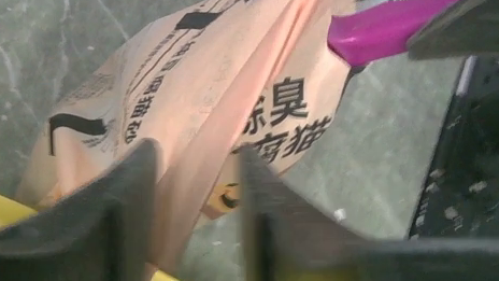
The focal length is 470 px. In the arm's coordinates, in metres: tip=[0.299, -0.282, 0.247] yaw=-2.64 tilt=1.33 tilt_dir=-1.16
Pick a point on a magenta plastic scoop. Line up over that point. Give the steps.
Magenta plastic scoop: at (371, 32)
Where the gripper would land: (191, 155)
Gap right in the image ≈ 0.098 m
Gap up in the image ≈ 0.081 m
Image right, in the arm's axes = (cos(yaw), sin(yaw)) = (cos(-2.64), sin(-2.64)) = (-0.877, -0.481)
Image up, in the arm's axes = (-sin(yaw), cos(yaw)) = (0.481, -0.877)
Move = gap right × image right + gap up × image up = 0.098 × (-0.877, -0.481) + 0.081 × (0.481, -0.877) = (-0.047, -0.118) m
New position = tip + move = (0.299, -0.282) + (-0.047, -0.118) = (0.252, -0.400) m
Distance to move = √((-0.047)² + (-0.118)²) = 0.127 m
Lined up before moving (within 0.02 m)? 0.127 ≥ 0.02, so no
